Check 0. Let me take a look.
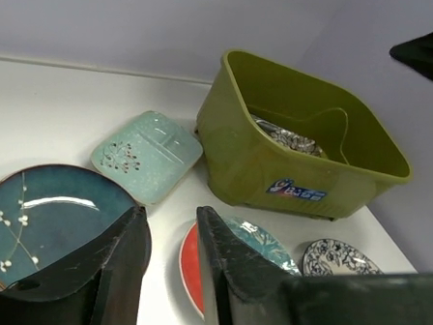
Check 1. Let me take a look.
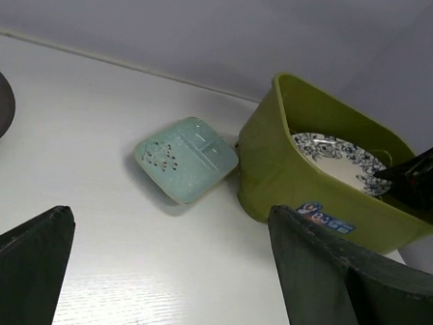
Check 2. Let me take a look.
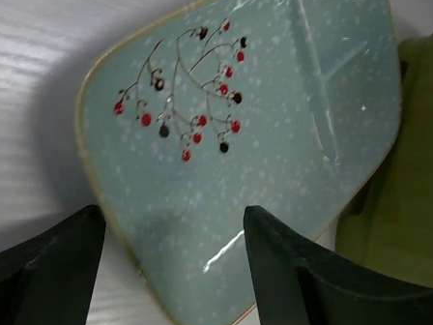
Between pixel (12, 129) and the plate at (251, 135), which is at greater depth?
Farther: the plate at (251, 135)
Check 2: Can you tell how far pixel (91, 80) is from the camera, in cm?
It's about 12.3cm away.
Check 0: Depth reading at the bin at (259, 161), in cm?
I'd estimate 58.1cm.
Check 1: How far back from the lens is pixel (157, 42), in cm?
Close to 77.2cm.
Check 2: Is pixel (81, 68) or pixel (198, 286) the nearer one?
Pixel (81, 68) is closest.
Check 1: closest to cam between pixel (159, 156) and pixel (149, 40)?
Pixel (159, 156) is closest.
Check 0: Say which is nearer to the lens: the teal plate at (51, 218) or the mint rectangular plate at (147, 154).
Looks like the teal plate.
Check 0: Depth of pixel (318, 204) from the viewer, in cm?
Maybe 70.2cm.
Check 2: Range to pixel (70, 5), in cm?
Roughly 13.2cm.
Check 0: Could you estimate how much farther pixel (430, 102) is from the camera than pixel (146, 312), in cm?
My estimate is 35.4cm.
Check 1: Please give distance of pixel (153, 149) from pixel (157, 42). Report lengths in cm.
Roughly 26.6cm.
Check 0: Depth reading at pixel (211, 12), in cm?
Pixel (211, 12) sits about 80.3cm away.
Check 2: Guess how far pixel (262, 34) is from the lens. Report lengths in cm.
It's roughly 18.3cm from the lens.
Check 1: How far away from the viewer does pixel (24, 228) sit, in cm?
About 11.0cm from the camera.
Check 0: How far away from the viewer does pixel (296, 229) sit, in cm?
Estimated at 71.1cm.
